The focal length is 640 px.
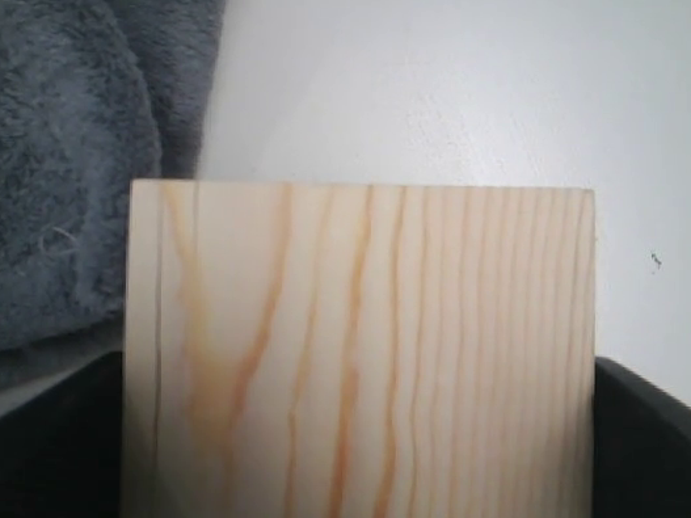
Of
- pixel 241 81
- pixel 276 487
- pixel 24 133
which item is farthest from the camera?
pixel 241 81

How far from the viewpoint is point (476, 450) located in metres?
0.099

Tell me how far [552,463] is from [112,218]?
8.7cm

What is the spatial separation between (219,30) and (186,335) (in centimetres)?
9.3

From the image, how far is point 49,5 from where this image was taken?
123mm

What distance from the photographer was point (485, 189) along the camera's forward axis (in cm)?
9.8

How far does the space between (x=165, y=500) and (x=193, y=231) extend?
0.128 ft

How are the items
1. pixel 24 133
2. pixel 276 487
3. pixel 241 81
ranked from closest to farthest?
pixel 276 487 < pixel 24 133 < pixel 241 81

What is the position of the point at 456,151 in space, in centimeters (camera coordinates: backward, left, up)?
(-18.1, -3.1, 3.0)

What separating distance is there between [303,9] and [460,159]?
0.197 feet

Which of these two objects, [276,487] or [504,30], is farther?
[504,30]

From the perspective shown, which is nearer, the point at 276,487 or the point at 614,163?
the point at 276,487

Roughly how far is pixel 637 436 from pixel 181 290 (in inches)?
2.76

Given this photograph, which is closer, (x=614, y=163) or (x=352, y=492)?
(x=352, y=492)

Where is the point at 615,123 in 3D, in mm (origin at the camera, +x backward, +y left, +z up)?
(-181, -76, 38)

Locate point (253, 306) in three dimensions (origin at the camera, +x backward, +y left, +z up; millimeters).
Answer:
(-97, 14, -7)

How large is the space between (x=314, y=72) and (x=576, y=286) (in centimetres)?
10.7

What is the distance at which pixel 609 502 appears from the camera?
4.08 inches

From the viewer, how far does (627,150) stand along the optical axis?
0.596ft

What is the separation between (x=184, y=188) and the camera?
97 mm

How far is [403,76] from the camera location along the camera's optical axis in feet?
0.591

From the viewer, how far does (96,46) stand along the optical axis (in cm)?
12.4

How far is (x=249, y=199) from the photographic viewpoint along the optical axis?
9.7cm
